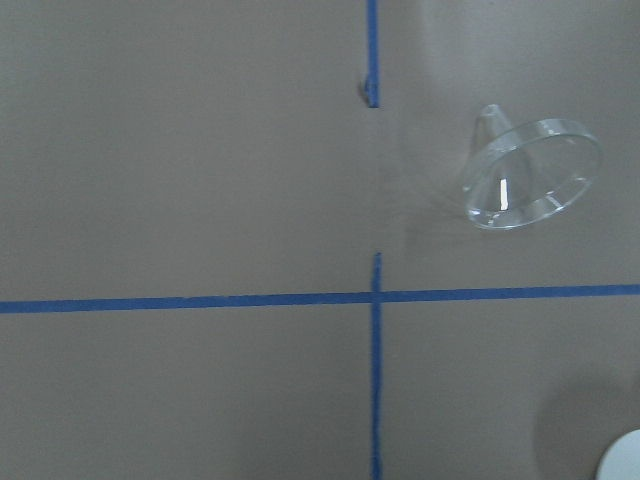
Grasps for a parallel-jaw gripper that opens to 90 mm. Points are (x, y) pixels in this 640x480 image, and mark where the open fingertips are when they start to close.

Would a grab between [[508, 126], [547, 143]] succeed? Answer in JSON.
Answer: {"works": false, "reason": "slips"}

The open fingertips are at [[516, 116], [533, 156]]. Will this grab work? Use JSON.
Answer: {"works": true}

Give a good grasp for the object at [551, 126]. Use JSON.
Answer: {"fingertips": [[520, 115], [536, 155]]}

